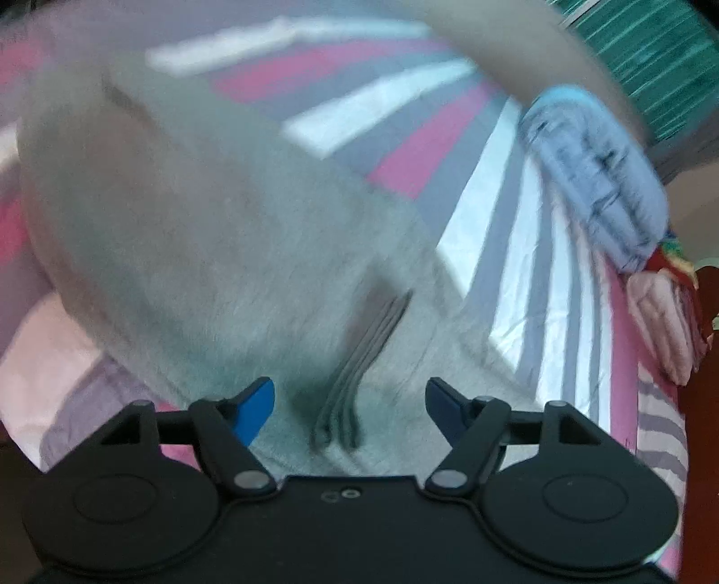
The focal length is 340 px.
how far between pixel column 73, row 276 and pixel column 555, row 151
I need it in mm.
Answer:
They're about 938 mm apart.
Where along the depth axis is pixel column 158, row 227, counting from the camera? I need it in mm.
Answer:
189 mm from the camera.
How much is the distance from pixel column 311, row 258 to pixel column 488, row 161? I need it in mm.
Answer:
My estimate is 426 mm.
Compute the depth of pixel column 311, row 258 in camera coordinates. I need it in mm.
Answer:
Pixel column 311, row 258 sits about 241 mm away.
Guess how far pixel column 165, row 378 is from the lens. I need it in mm.
Answer:
It's 165 mm away.
How far would I have to move to get from pixel column 165, row 378 to pixel column 467, row 81 in a straight line? I need it in mm.
Answer:
Straight line: 912 mm.
What depth would a depth sensor at the camera report for pixel column 73, row 276? I need it in mm.
Answer:
151 mm or so.
which is nearer, pixel column 467, row 81 or pixel column 488, row 161
Answer:
Pixel column 488, row 161 is the nearer one.
